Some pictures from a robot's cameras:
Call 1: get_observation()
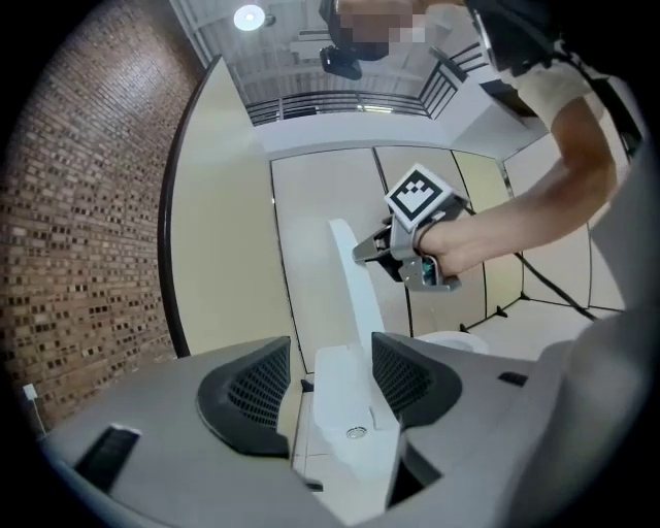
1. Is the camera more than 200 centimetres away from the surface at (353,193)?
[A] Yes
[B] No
[B] No
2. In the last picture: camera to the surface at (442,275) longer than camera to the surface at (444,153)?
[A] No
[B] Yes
[A] No
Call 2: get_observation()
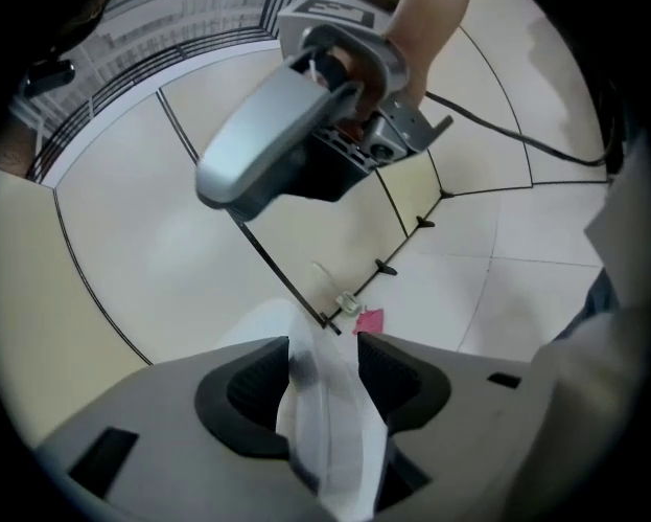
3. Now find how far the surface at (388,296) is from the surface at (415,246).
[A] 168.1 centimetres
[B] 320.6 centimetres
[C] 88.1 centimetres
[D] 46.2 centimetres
[D] 46.2 centimetres
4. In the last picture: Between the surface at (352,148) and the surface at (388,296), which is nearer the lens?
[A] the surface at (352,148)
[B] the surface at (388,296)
[A] the surface at (352,148)
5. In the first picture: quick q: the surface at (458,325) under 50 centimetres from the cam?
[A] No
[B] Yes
[A] No
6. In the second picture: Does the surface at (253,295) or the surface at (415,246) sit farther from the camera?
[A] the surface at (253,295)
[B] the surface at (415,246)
[B] the surface at (415,246)
